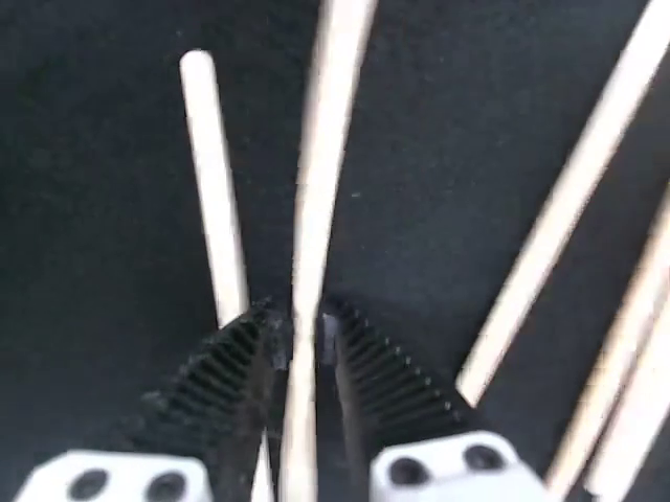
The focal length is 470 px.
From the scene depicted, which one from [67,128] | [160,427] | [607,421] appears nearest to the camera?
[160,427]

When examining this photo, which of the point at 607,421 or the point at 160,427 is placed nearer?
the point at 160,427

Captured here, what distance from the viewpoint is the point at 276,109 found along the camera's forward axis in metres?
0.103

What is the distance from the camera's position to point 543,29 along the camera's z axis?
0.311 feet

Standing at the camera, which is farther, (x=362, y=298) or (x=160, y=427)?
(x=362, y=298)

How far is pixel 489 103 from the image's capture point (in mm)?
102

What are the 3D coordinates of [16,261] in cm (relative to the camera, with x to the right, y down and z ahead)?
(-7.8, 0.4, 11.9)

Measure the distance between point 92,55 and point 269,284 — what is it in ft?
0.209

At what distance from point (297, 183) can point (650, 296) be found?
9.0 cm

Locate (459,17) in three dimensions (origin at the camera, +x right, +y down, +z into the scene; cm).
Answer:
(2.6, -4.5, 9.5)

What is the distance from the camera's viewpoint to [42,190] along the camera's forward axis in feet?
0.366

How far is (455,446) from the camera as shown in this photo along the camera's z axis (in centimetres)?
7.8

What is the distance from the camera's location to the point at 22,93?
10.3 cm

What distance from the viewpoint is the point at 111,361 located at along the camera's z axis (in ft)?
0.424

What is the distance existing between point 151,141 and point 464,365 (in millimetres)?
97

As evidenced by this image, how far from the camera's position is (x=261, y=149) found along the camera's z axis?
0.107 meters

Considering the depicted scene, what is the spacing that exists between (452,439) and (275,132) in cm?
7.1
